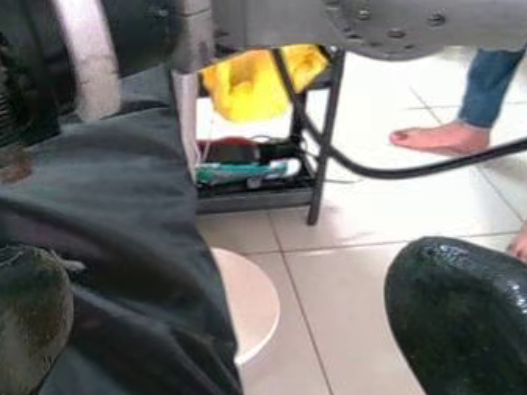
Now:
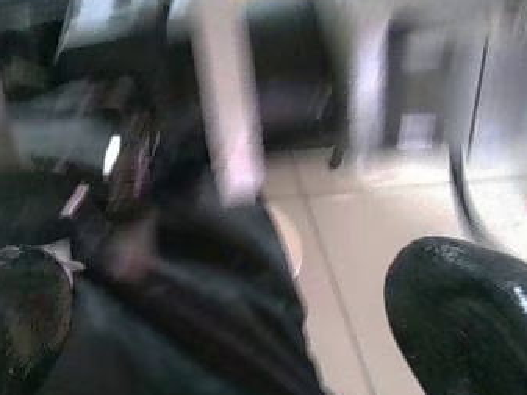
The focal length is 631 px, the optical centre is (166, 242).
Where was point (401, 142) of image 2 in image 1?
moved
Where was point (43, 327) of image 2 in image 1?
on the gripper
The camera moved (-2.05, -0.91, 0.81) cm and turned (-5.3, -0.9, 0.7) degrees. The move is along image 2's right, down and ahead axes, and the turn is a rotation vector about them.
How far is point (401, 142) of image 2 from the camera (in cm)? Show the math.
In image 1: it moved, so can't triangulate
Depth ≈ 16.4 cm
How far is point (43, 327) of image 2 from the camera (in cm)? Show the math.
In image 1: it moves with the camera, so can't triangulate
Depth ≈ 8.7 cm
